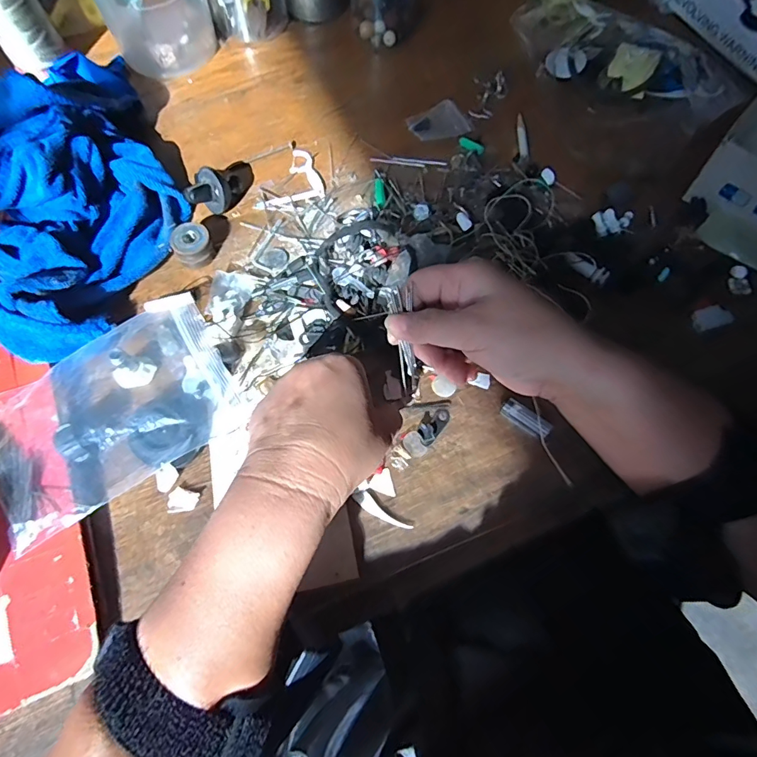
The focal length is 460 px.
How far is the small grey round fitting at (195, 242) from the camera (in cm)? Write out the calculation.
Edge pixels: (193, 222), (193, 268)
Real size ≈ 3.6 cm
Size in the image = 268 - 222 = 46 px
Depth = focal length · real size / size in the image = 460 · 3.6 / 46 = 36.0 cm
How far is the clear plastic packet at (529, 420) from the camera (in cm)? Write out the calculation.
Edge pixels: (503, 403), (548, 435)
Real size ≈ 3.7 cm
Size in the image = √((548 - 503)² + (435 - 403)²) = 55 px
Depth = focal length · real size / size in the image = 460 · 3.7 / 55 = 30.9 cm
